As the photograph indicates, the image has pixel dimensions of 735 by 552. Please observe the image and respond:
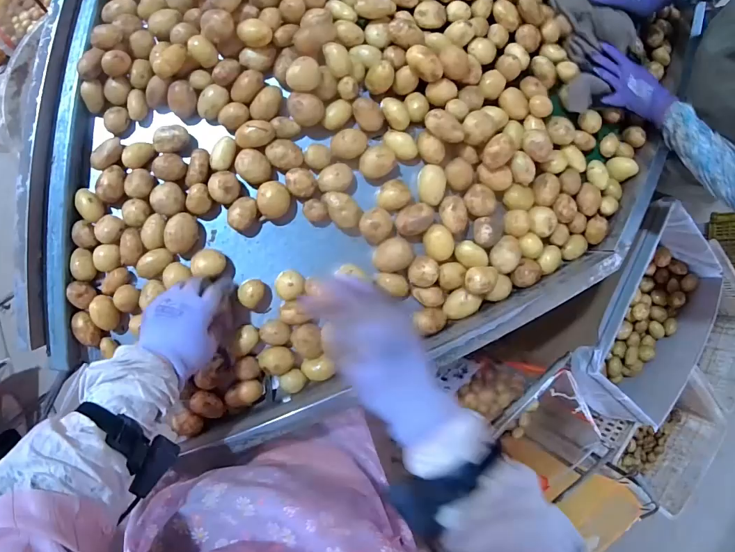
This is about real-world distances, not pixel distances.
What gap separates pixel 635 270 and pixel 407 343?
0.598 meters

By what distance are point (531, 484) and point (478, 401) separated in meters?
0.639

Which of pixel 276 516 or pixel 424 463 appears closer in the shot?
pixel 276 516

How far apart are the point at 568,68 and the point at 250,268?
1.792ft

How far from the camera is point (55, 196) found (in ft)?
1.497

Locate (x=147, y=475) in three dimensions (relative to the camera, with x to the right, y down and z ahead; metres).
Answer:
(-0.206, 0.192, 0.339)

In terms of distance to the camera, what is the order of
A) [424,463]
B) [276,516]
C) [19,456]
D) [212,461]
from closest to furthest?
[19,456], [276,516], [424,463], [212,461]

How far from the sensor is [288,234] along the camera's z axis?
546mm

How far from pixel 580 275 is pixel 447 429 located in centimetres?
30.0

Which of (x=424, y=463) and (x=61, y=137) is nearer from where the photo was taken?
(x=424, y=463)

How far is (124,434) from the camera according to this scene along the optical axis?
0.323m

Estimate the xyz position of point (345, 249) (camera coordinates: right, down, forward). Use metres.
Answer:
(-0.029, -0.034, 0.557)

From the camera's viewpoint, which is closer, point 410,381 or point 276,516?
point 276,516

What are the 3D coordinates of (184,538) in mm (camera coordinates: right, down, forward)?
(-177, 264, 341)

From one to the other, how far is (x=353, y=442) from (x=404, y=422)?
25.9 centimetres

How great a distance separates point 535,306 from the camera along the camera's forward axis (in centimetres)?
53.2

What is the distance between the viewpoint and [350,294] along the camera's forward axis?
435 mm

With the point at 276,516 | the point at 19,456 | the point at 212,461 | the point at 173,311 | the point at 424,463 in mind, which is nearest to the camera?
the point at 19,456

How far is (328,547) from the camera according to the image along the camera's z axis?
27.9 cm

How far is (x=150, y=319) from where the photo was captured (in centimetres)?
43.0

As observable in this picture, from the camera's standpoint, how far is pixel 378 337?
1.370 feet

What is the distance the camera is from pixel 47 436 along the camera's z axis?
266mm

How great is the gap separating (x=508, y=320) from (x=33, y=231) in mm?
630
